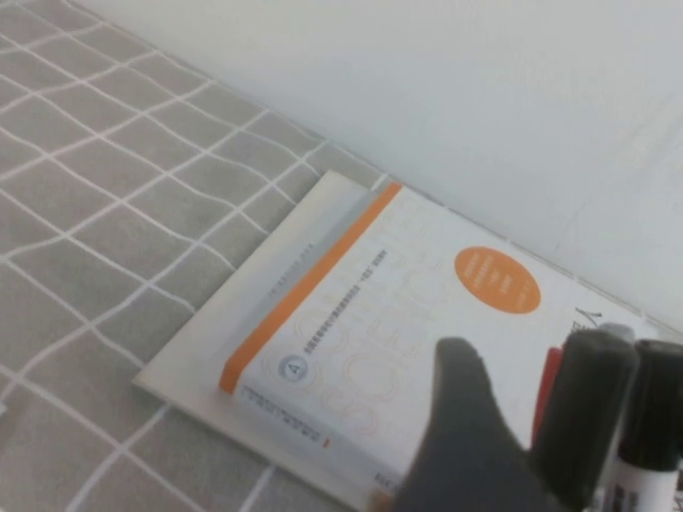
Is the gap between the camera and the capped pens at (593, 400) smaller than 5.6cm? no
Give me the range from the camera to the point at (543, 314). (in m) 0.356m
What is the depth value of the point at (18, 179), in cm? 33.4cm
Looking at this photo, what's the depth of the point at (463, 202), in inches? 17.7in
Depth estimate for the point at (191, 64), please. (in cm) 49.1cm
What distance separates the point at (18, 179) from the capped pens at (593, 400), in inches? 11.8in
